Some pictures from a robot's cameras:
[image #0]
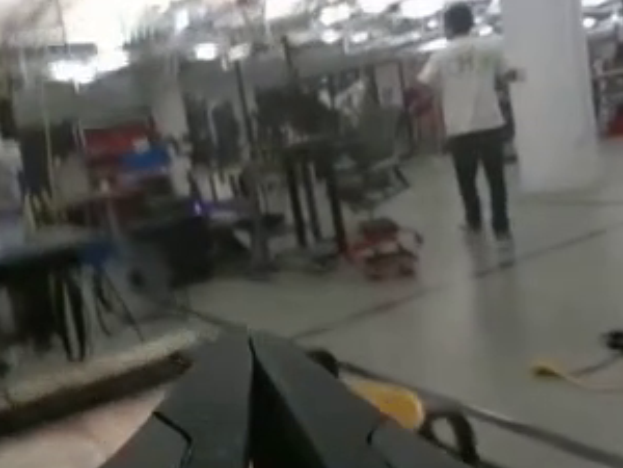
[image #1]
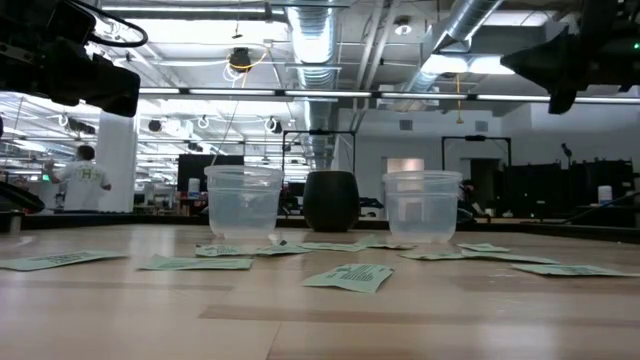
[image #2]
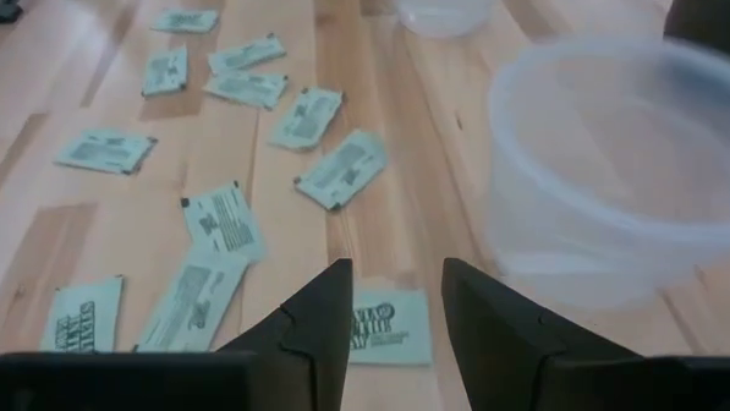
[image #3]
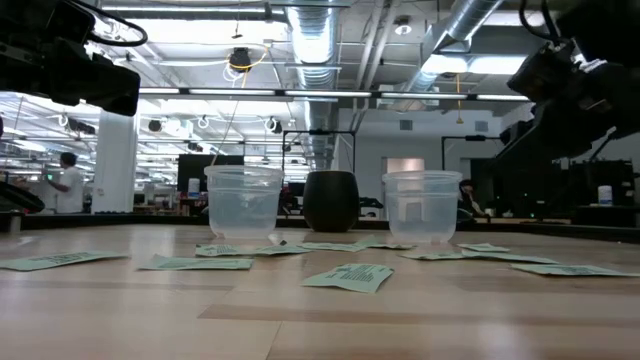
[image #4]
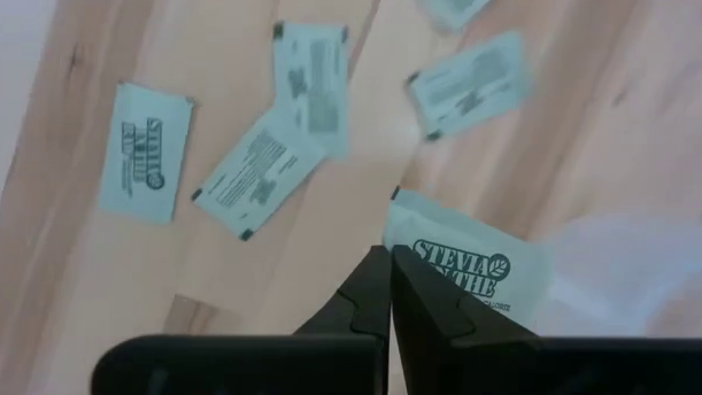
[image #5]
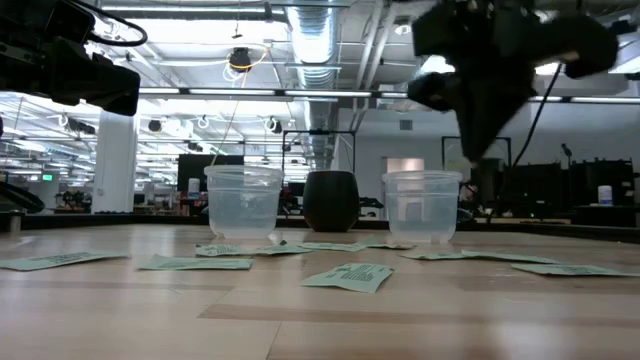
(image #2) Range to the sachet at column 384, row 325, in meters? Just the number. 0.19
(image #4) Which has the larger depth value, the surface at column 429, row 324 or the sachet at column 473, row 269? sachet at column 473, row 269
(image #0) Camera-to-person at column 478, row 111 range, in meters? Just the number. 4.45
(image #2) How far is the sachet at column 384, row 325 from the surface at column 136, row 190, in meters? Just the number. 0.18
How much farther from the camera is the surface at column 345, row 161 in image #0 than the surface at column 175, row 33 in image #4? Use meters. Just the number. 4.54
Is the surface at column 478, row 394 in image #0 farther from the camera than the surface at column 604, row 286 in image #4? yes
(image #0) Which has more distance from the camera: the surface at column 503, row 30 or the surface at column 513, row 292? surface at column 503, row 30
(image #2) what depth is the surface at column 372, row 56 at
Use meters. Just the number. 0.32
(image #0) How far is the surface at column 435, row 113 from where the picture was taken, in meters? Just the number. 4.87
